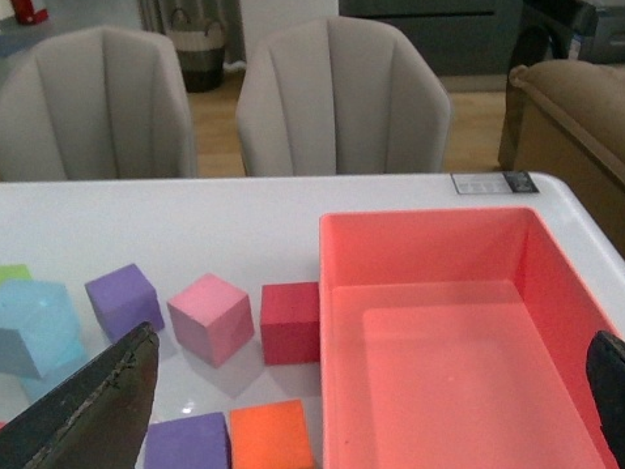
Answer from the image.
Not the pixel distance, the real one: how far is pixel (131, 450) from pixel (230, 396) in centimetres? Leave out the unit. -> 45.3
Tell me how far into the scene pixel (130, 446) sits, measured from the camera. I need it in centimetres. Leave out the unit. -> 8.9
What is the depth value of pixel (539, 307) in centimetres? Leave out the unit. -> 56.6
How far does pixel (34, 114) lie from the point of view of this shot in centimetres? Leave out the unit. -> 116.7
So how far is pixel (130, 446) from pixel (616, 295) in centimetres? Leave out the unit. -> 67.1
